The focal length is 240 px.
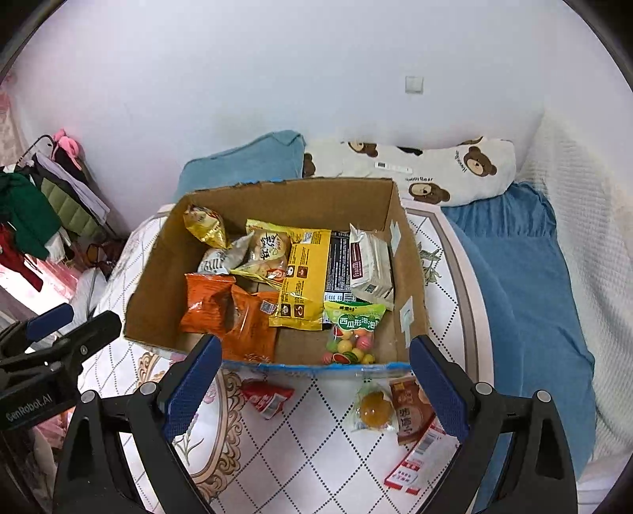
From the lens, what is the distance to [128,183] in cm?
129.4

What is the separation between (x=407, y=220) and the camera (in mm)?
266

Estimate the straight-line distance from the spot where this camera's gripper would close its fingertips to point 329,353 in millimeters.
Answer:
158

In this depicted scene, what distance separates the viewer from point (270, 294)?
1.067 ft

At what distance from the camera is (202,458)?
0.739ft

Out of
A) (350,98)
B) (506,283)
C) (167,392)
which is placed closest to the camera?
(167,392)

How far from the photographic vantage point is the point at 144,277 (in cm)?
26.8

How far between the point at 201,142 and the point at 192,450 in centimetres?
132.2

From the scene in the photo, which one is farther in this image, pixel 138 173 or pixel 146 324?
pixel 138 173

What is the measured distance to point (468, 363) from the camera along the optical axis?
0.832 ft

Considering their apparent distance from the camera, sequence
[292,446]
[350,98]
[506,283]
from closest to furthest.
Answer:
[292,446] < [506,283] < [350,98]

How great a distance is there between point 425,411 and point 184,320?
13.27 inches

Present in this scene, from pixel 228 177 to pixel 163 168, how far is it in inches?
22.91

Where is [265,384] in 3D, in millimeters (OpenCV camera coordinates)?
(-65, 147, 273)

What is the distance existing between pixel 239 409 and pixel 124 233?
7.801 feet

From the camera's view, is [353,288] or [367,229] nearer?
[353,288]

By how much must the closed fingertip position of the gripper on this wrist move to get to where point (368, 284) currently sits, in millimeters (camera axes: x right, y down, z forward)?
(59, -14, 156)

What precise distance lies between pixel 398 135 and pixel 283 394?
43.37 inches

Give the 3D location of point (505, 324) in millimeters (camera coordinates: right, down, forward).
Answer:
(270, 85, 271)

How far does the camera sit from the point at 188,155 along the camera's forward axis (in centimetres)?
114.8

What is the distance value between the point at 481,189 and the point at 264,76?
1.017m

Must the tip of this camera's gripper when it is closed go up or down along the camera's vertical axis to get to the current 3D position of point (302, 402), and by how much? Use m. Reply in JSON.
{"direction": "down", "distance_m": 0.129}

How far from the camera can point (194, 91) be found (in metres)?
0.834

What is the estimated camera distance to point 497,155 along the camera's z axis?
0.757 m

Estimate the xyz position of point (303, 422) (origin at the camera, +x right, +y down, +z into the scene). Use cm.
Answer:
(-1.8, 18.7, 25.0)

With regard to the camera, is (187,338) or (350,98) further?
(350,98)

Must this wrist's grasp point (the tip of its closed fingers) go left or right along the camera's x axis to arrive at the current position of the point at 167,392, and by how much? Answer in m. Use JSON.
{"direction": "left", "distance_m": 0.051}
